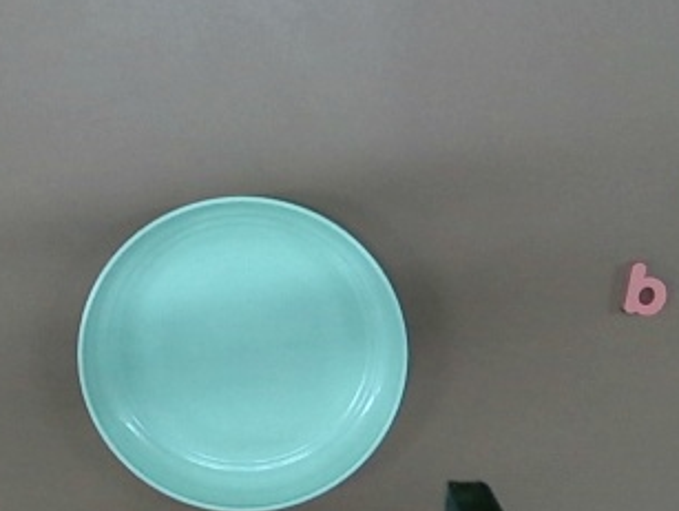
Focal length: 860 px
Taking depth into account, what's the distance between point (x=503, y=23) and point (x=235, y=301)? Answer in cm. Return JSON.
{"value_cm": 23.4}

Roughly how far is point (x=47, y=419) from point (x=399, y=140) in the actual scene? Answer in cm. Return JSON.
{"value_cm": 28.3}

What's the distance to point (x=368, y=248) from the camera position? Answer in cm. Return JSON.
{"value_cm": 53.8}

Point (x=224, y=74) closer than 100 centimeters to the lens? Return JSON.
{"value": true}

